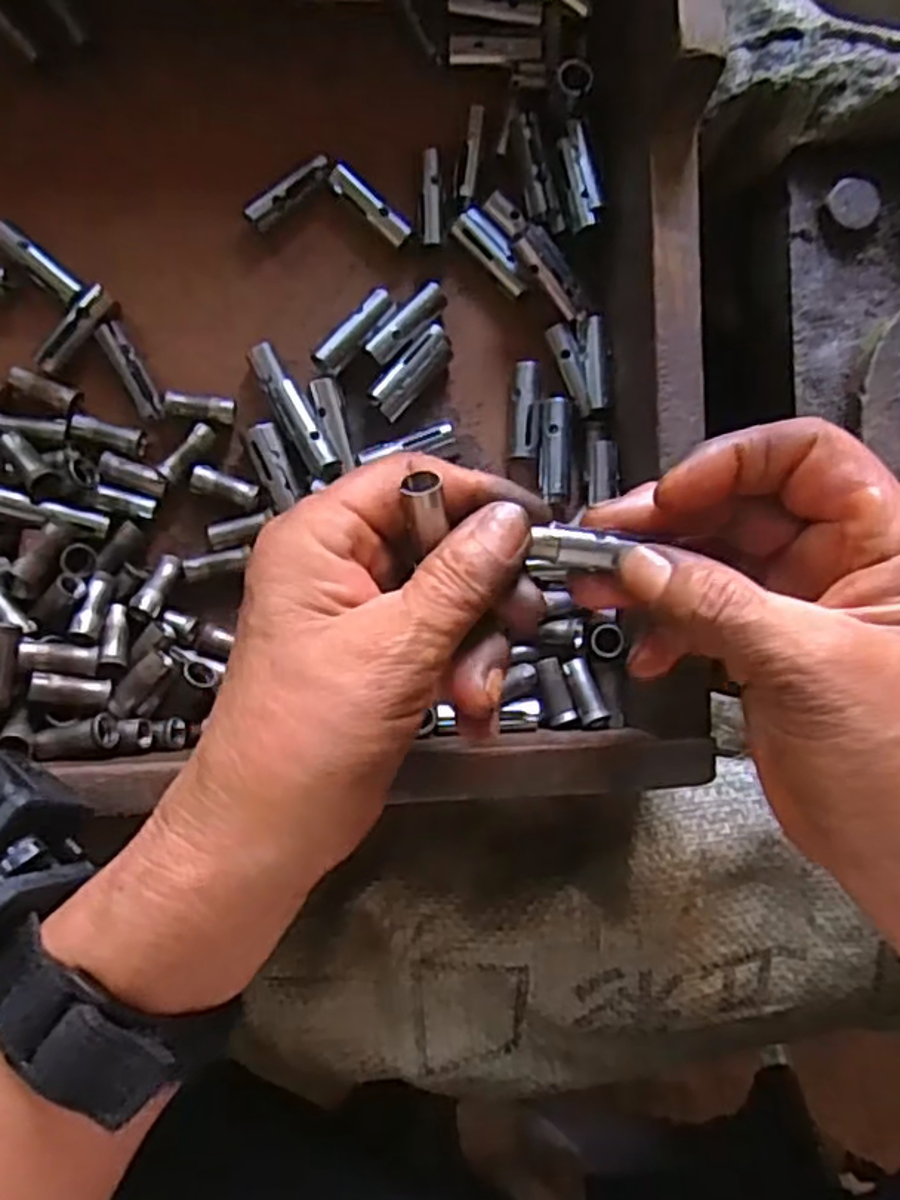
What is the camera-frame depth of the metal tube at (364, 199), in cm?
32.0
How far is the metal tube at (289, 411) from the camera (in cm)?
31.3
